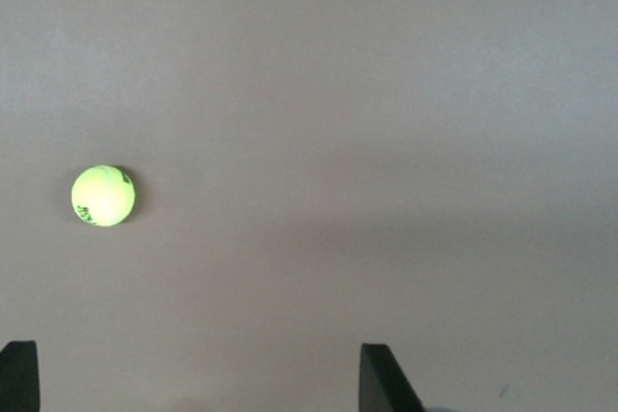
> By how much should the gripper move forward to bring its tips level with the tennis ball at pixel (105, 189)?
43.0 cm.
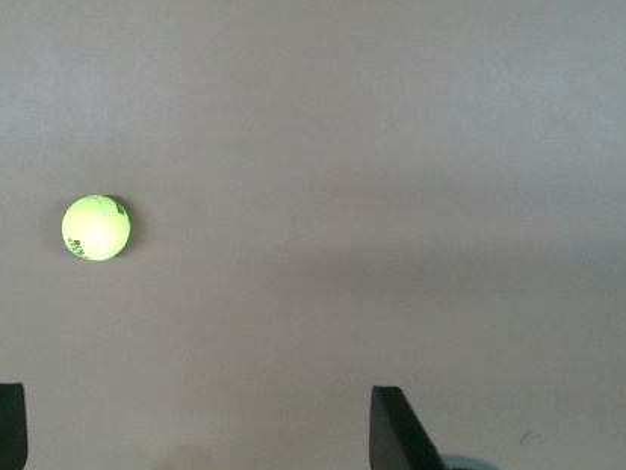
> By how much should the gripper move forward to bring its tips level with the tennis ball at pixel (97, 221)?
43.0 cm.
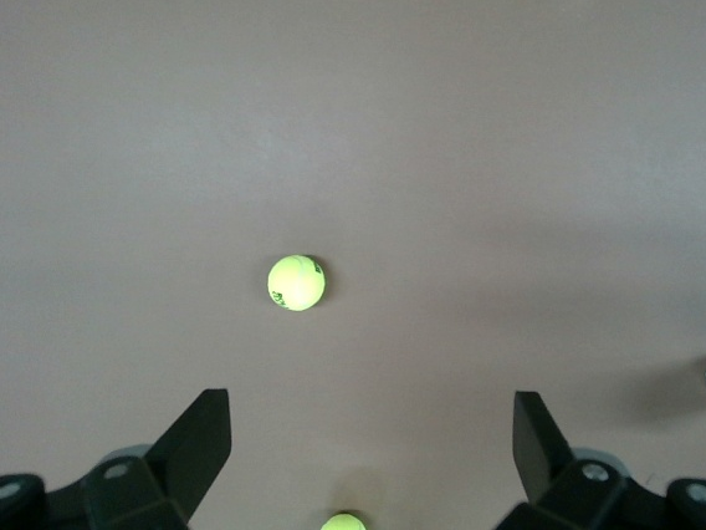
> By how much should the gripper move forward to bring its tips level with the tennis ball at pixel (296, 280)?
41.2 cm.
